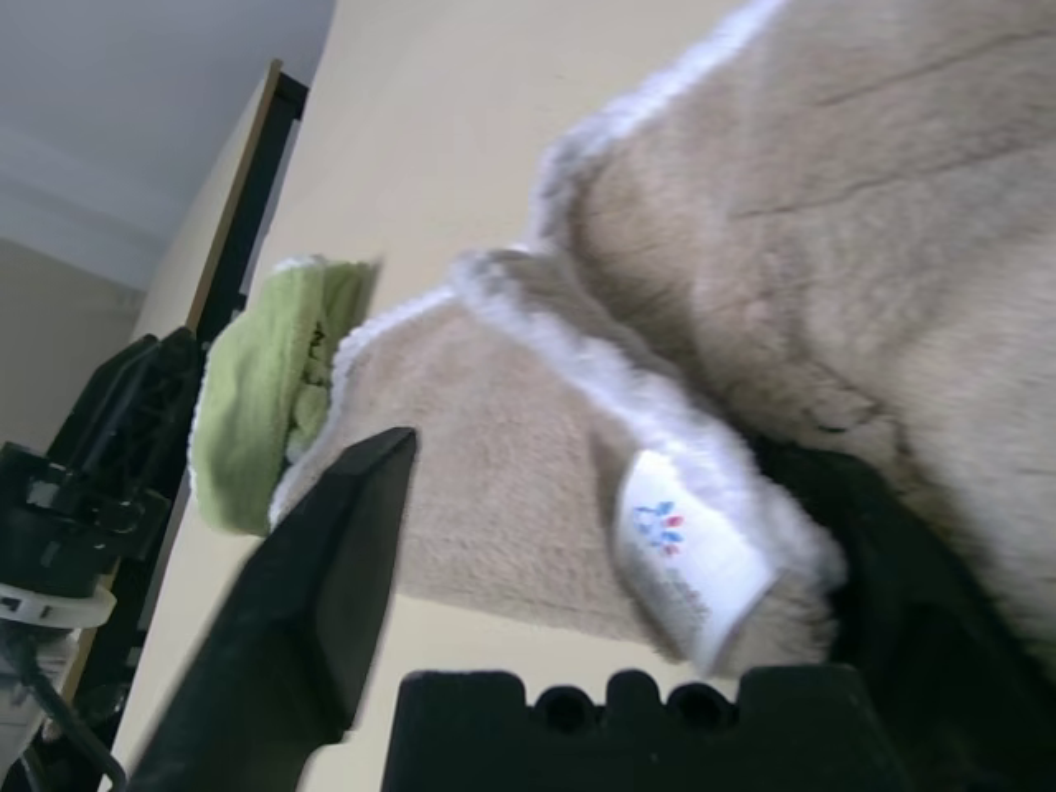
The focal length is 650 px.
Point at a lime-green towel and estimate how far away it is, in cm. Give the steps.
Location: (266, 388)
Endpoints: (221, 526), (309, 258)
Size in the image = √((309 - 221)² + (526 - 258)²) = 282 px
Physical size ≈ 14.7 cm
Distance = focal length · physical size / size in the image = 650 · 14.7 / 282 = 33.9 cm
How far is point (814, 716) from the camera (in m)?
0.06
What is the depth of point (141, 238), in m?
1.98
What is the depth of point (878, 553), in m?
0.08
